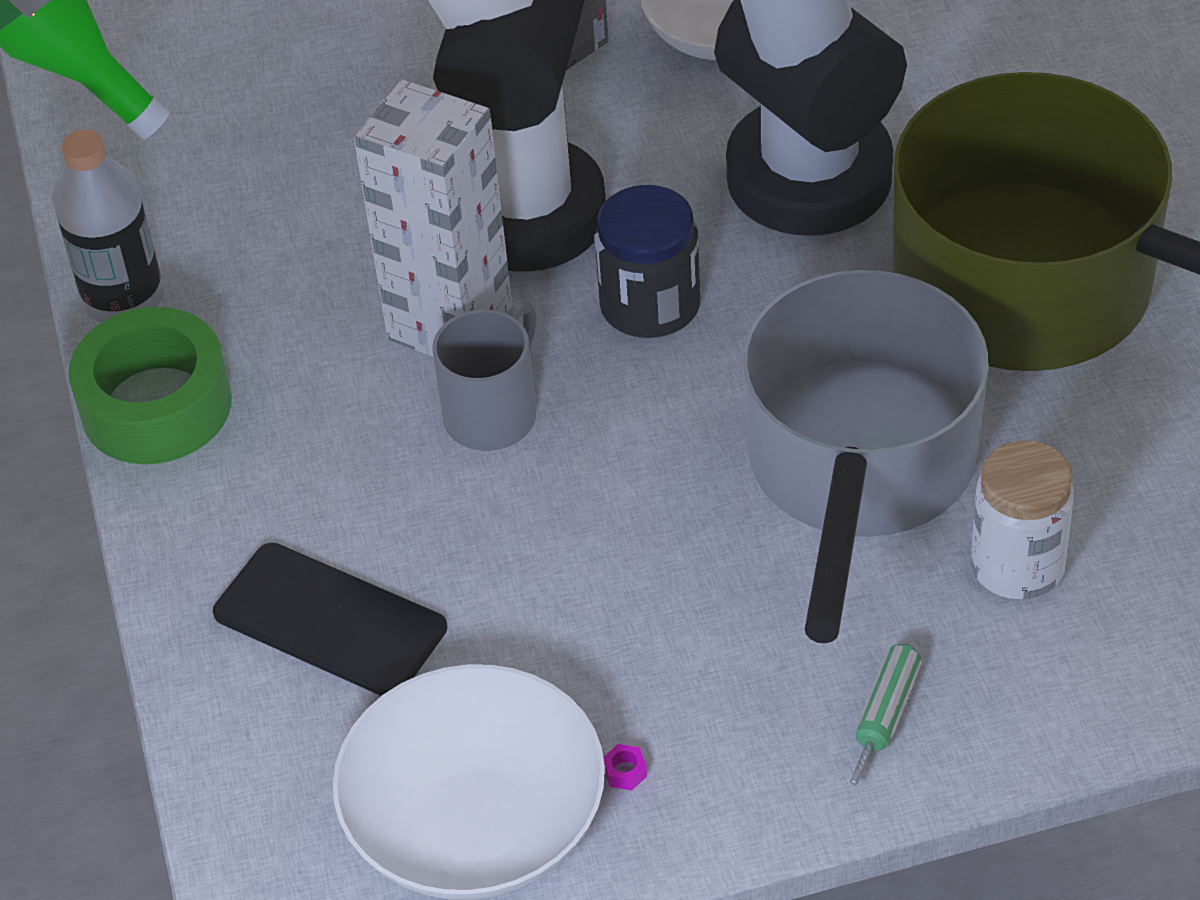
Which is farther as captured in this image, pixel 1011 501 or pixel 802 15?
pixel 802 15

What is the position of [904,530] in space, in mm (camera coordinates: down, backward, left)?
(56, -1936, -214)

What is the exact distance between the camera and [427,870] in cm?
177.0

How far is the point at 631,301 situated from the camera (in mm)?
2031

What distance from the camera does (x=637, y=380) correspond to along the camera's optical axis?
2.040 meters

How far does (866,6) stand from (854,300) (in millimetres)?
402

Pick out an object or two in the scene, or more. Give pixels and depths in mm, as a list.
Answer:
- screwdriver [886, 702]: 1817 mm
- bowl [469, 781]: 1817 mm

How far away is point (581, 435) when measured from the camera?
79.08 inches

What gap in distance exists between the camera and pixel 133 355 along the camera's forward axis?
6.747 feet

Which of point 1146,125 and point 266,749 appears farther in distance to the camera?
point 1146,125

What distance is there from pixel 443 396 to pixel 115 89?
362 millimetres

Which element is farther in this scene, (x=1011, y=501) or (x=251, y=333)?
(x=251, y=333)

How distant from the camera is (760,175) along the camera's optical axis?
2.121m

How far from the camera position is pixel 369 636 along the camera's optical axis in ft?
6.208

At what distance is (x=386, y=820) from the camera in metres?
1.792

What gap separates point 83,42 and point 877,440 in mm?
662

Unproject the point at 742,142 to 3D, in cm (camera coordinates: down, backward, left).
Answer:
(-23.9, -214.5, -11.1)

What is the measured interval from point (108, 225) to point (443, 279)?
0.254 meters
